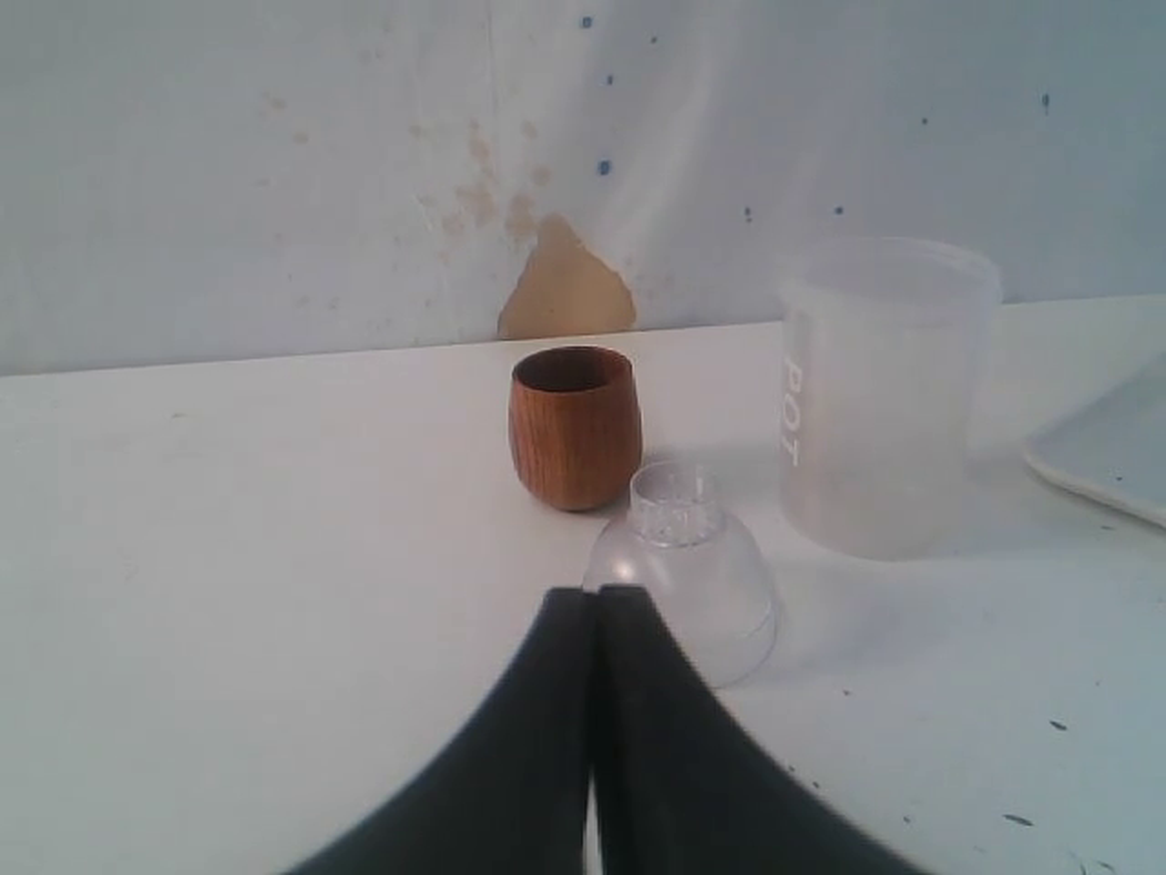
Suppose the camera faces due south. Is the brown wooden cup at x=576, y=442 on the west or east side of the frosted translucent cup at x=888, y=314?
east
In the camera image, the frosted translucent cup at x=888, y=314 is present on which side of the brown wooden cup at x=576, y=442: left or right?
right
